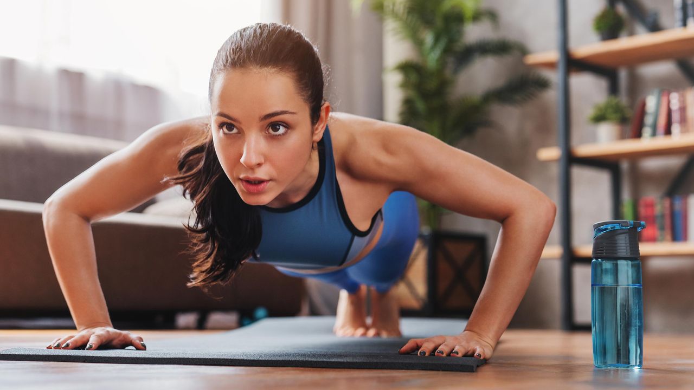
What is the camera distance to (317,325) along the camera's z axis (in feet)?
7.82

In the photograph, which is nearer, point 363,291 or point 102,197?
point 102,197

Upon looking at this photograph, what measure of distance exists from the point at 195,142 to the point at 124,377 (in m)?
0.55

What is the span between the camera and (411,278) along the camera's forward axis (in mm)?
3275

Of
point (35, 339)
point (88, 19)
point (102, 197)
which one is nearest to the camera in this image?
point (102, 197)

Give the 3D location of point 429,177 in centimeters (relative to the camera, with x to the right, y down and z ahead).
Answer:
(15, -3, 133)

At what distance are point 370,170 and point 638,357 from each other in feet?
1.86

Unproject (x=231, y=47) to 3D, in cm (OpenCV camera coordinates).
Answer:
(-18, -23, 117)

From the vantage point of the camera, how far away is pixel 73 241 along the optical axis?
4.42 feet

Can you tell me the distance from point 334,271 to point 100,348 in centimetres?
71

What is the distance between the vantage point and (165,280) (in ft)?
8.23

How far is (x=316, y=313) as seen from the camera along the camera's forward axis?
147 inches

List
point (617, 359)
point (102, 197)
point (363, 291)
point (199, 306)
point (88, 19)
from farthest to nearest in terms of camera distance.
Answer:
point (88, 19) → point (199, 306) → point (363, 291) → point (102, 197) → point (617, 359)

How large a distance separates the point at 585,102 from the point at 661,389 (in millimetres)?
2941

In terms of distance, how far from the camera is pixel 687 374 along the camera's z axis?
1.03 metres

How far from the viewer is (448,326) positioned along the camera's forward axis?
2338 mm

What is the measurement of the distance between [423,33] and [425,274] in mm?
1366

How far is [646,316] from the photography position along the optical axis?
10.8 feet

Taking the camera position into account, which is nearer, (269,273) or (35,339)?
(35,339)

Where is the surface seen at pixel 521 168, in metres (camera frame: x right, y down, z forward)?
(0.88, -0.13, 3.76)

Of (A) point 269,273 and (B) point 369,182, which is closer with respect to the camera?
(B) point 369,182

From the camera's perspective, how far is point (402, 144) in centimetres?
133

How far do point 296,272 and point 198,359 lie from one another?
813 millimetres
